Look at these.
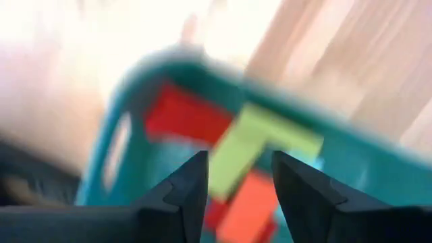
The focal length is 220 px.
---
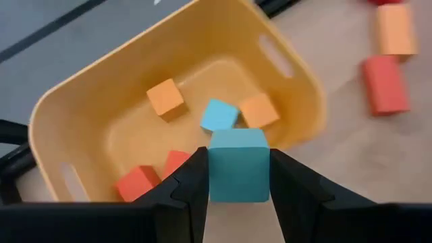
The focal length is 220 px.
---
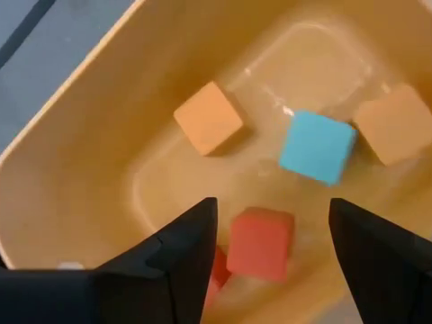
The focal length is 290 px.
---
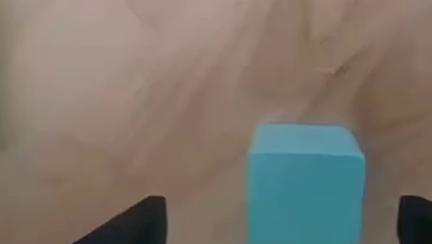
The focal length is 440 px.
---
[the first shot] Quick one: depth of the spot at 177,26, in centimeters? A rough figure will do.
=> 17 cm
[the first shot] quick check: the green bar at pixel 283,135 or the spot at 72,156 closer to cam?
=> The green bar at pixel 283,135
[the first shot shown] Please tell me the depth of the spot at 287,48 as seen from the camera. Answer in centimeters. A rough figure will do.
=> 17 cm
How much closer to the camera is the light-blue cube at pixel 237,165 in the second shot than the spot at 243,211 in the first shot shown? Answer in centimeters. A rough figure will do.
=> 7 cm
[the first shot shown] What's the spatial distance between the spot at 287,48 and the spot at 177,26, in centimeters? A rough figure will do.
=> 9 cm
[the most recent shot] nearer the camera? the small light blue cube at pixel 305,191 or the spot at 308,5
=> The small light blue cube at pixel 305,191
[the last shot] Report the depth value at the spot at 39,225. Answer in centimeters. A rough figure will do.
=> 16 cm
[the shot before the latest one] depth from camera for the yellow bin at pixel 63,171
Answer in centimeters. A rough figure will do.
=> 16 cm
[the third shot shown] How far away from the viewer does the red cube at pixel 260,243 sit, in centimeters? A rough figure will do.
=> 14 cm
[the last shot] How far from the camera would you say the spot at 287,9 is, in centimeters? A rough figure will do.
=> 13 cm
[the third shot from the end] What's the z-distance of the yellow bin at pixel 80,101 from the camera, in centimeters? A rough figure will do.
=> 20 cm
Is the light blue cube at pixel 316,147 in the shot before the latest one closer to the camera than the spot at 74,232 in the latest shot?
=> Yes
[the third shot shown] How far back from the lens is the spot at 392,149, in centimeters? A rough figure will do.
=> 12 cm
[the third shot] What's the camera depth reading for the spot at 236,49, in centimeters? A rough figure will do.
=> 16 cm
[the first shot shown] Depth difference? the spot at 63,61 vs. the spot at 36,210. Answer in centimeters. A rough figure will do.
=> 14 cm
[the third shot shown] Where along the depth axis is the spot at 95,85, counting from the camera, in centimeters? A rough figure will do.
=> 13 cm
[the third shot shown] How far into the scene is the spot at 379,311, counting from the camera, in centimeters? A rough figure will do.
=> 7 cm
